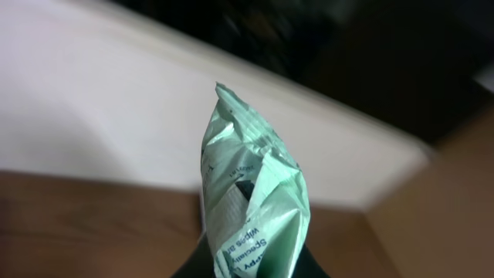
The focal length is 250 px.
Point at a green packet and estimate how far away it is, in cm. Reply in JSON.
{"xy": [255, 190], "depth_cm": 6.5}
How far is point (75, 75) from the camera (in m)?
0.409
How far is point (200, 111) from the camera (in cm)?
52.4
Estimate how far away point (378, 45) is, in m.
0.602
